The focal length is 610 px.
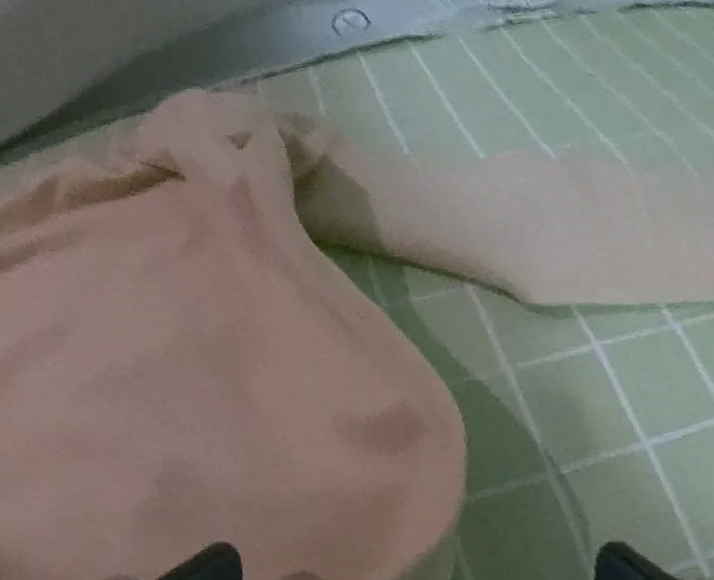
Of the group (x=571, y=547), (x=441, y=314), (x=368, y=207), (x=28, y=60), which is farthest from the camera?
(x=28, y=60)

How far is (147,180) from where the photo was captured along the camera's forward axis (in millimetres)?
284

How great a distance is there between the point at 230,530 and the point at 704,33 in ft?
1.612

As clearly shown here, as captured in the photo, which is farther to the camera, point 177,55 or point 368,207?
point 177,55

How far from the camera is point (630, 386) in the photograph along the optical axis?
0.653ft

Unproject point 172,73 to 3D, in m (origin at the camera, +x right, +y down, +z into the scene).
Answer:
(-0.137, -0.163, 0.418)

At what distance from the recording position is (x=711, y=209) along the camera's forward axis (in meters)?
0.259

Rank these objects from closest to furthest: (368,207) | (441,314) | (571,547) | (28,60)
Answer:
(571,547) < (441,314) < (368,207) < (28,60)

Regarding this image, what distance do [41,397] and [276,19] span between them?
0.314m

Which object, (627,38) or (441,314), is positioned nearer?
(441,314)

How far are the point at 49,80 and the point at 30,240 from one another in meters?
0.192

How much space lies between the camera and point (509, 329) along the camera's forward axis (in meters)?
0.226

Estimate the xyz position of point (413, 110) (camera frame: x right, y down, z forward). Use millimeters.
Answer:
(31, -107, 350)

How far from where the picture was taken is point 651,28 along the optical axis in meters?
0.415

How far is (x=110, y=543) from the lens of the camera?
161 mm

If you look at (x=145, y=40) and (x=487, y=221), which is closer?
(x=487, y=221)

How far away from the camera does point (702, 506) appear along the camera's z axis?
163mm

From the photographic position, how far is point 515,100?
0.345 meters

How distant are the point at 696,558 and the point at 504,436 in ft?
0.249

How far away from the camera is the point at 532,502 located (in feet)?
0.576

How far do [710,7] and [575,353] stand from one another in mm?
440

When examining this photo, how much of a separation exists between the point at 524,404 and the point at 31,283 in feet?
0.711

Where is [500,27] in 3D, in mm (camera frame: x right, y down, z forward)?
(102, -204, 428)
